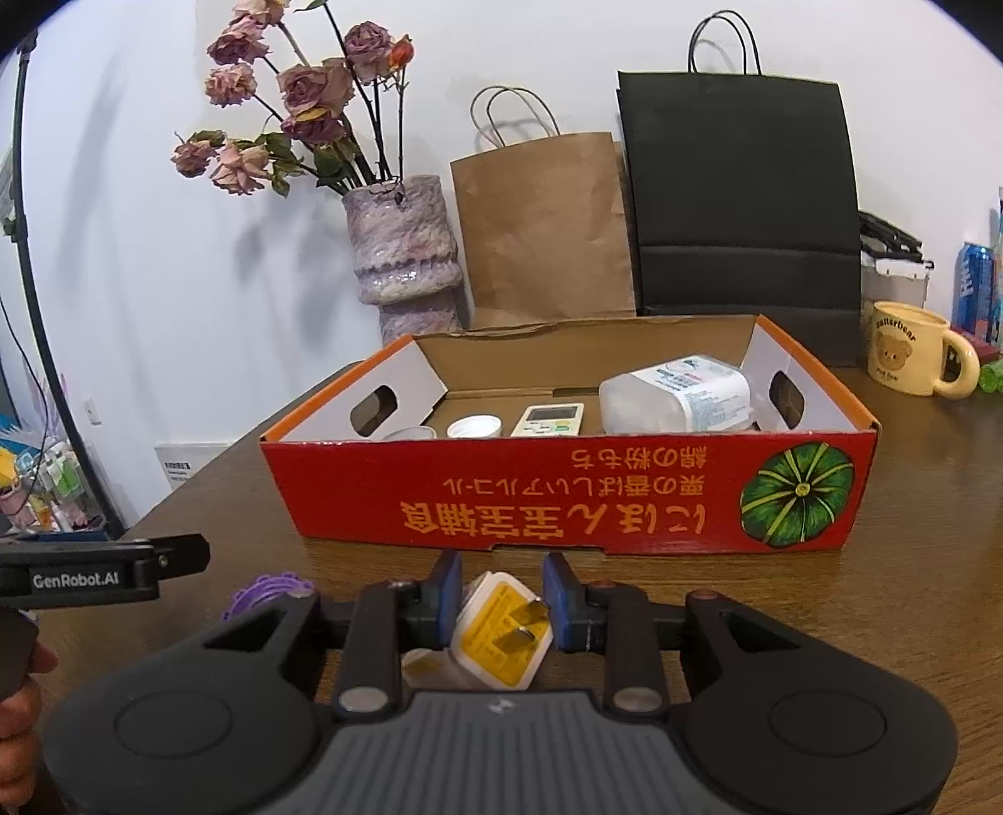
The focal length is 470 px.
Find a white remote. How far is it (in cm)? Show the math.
Location: (549, 420)
Endpoints: (518, 421), (582, 419)
Size in the image = √((582 - 518)² + (421 - 419)²) = 64 px
Actual size ≈ 4.8 cm
Depth = focal length × actual size / size in the image = 470 × 4.8 / 64 = 35.2 cm
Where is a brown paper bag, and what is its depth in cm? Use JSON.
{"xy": [543, 226], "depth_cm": 49.0}
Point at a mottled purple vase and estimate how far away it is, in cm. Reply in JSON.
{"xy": [405, 251], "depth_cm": 48.8}
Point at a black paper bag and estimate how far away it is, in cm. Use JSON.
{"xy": [740, 195], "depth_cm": 37.4}
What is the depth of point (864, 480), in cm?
17.2
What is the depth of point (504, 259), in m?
0.528
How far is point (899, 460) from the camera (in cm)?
24.7
